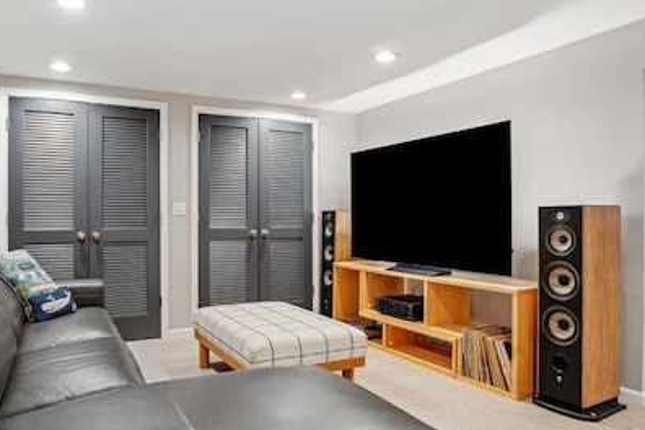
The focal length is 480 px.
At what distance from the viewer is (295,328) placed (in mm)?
2869

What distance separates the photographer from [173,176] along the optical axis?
4292mm

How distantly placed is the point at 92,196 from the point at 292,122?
2108mm

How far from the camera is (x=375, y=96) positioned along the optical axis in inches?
186

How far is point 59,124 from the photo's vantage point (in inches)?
149

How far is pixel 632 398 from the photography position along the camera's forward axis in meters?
3.07

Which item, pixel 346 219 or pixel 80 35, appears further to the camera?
pixel 346 219

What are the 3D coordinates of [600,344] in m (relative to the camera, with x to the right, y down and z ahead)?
(1.52, 0.72, 2.90)

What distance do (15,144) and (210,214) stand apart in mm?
1754

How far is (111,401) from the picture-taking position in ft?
4.78

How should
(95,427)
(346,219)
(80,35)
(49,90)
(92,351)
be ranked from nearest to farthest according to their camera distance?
(95,427), (92,351), (80,35), (49,90), (346,219)

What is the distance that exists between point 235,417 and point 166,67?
290 centimetres

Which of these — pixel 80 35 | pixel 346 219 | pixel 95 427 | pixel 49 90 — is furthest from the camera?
pixel 346 219

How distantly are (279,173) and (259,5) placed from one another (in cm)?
240

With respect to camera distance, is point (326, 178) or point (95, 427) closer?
point (95, 427)

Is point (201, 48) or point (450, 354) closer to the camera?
point (201, 48)

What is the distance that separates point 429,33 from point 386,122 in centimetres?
189

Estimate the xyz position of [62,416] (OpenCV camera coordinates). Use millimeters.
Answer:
(-782, 603, 1353)

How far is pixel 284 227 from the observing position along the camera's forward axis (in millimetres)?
4877

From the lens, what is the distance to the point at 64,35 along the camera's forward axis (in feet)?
9.25

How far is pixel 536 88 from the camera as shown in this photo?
11.7ft

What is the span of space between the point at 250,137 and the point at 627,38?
299cm

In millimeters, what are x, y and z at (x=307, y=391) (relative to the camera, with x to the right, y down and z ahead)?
(-63, 610, 1664)
